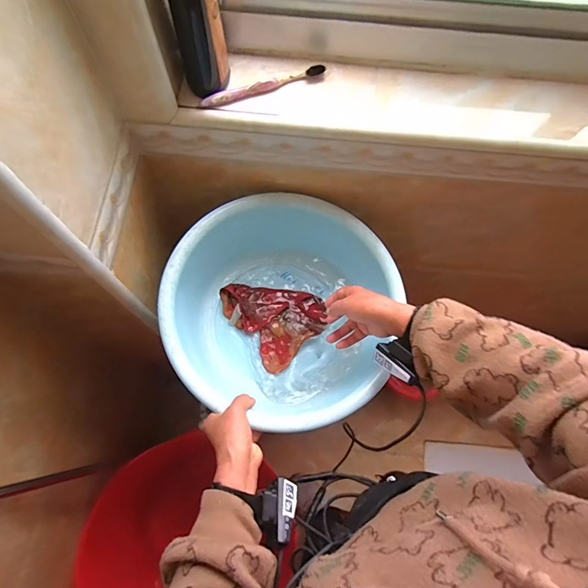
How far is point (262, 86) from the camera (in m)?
0.516
